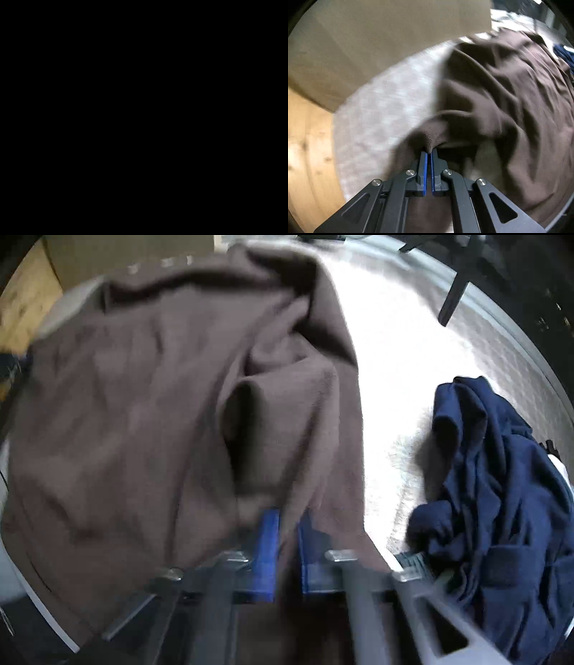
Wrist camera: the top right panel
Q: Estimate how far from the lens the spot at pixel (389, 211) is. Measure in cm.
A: 4 cm
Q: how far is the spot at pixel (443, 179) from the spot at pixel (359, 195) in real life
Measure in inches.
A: 2 in
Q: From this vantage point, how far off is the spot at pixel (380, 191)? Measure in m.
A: 0.05 m
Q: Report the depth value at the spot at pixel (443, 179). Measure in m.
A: 0.07 m
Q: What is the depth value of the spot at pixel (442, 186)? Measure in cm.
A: 6 cm
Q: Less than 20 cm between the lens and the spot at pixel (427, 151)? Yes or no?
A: yes
